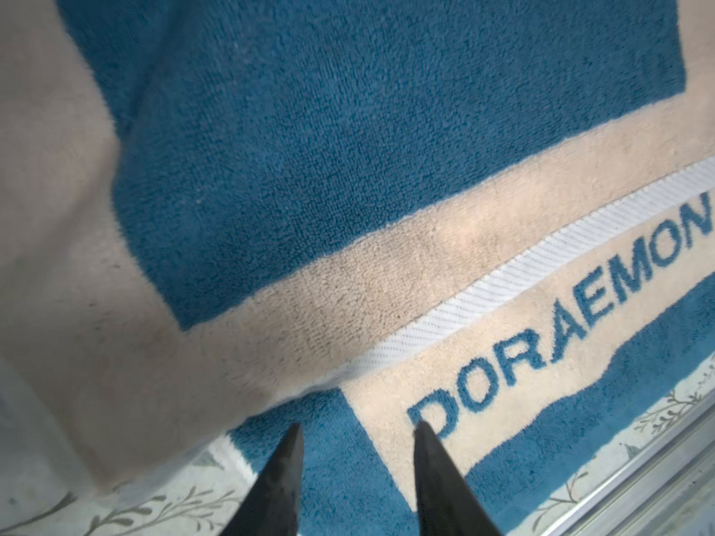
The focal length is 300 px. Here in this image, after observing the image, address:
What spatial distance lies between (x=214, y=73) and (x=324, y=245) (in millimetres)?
59

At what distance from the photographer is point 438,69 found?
0.106 metres

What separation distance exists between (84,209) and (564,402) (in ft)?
0.747

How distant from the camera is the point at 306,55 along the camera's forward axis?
0.094m

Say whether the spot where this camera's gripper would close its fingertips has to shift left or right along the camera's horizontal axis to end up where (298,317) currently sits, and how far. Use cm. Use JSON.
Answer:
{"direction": "left", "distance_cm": 2.1}

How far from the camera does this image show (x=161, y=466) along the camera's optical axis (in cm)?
11.2

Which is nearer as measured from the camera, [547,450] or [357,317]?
[357,317]

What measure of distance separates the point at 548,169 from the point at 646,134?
0.059 meters

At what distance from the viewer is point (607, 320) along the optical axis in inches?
6.39

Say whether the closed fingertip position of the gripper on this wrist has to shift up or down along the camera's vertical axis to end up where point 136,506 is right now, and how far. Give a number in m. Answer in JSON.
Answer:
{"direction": "down", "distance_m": 0.037}

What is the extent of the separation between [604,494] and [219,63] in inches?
11.85

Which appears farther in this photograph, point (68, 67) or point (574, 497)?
point (574, 497)

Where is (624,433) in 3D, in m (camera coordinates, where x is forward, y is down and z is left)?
(0.192, 0.099, -0.171)

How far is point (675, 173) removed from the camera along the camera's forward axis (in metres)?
0.153

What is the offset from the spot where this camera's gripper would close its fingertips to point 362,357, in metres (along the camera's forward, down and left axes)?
(0.030, -0.017, -0.003)

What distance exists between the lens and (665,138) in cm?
14.5

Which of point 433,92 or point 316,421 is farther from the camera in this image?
point 316,421

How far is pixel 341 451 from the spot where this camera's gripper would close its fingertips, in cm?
4.7

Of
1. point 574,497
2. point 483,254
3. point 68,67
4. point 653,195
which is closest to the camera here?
point 68,67

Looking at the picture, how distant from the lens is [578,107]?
125mm

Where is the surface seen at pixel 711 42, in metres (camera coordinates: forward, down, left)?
(0.141, -0.099, -0.167)

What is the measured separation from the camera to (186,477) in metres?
0.122

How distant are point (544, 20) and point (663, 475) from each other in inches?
11.19

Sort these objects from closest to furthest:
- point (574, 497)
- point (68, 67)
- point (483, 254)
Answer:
1. point (68, 67)
2. point (483, 254)
3. point (574, 497)

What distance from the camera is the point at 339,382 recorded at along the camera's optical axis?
12.6 centimetres

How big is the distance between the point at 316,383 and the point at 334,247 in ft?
0.174

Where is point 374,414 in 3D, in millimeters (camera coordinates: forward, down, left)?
(134, 61, -8)
